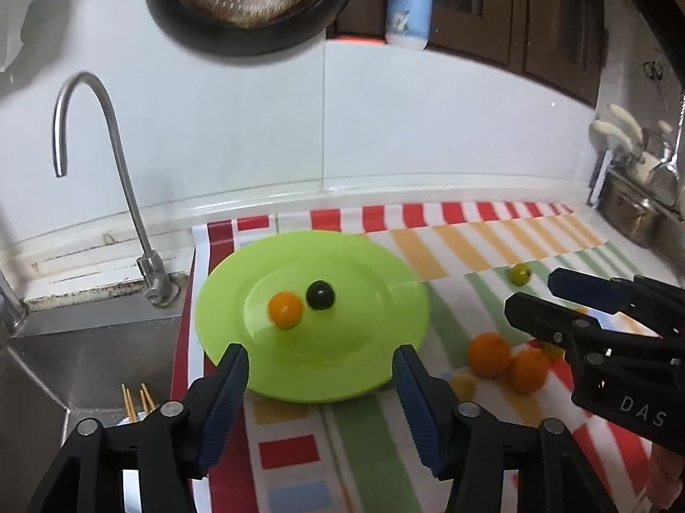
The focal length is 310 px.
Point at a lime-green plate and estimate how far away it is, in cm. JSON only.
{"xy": [336, 355], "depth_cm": 25.2}
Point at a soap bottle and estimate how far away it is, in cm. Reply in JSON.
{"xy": [411, 15], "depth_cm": 27.6}
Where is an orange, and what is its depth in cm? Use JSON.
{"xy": [488, 351], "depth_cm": 22.1}
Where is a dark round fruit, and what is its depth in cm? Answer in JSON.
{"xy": [319, 294], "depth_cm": 27.9}
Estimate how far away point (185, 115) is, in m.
0.296
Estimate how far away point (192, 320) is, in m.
0.284
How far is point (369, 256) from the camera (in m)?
0.339
